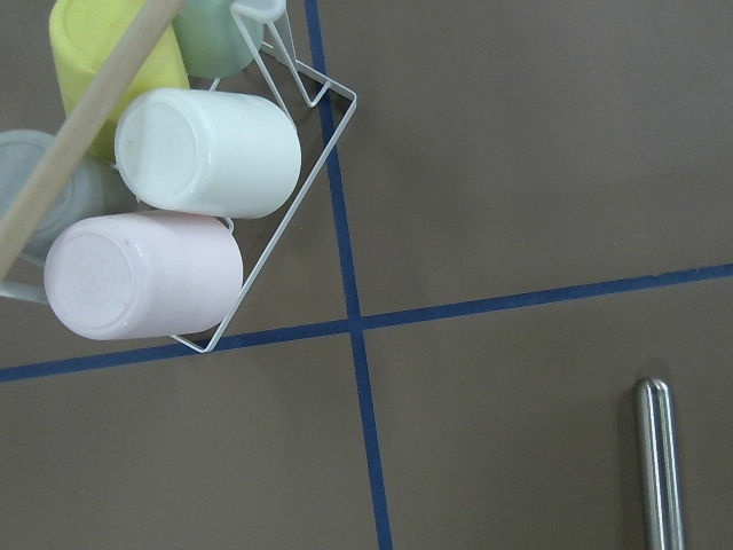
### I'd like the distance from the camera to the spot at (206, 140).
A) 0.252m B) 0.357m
A

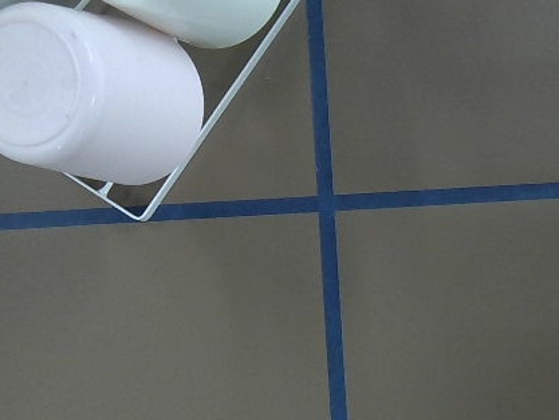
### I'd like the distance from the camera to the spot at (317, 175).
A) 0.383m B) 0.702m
A

